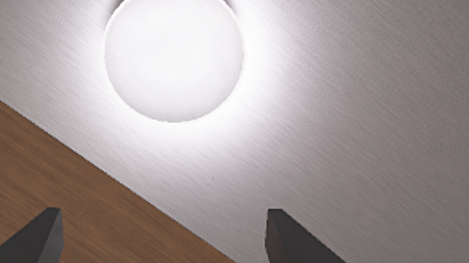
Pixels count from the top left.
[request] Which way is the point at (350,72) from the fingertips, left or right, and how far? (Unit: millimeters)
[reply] Right by 186 mm
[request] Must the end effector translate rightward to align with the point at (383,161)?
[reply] Yes
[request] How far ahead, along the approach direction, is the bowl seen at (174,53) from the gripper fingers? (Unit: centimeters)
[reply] 33.0 cm
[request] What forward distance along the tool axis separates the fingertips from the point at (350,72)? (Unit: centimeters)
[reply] 32.9 cm
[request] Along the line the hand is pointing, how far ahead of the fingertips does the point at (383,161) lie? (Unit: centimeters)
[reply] 32.3 cm
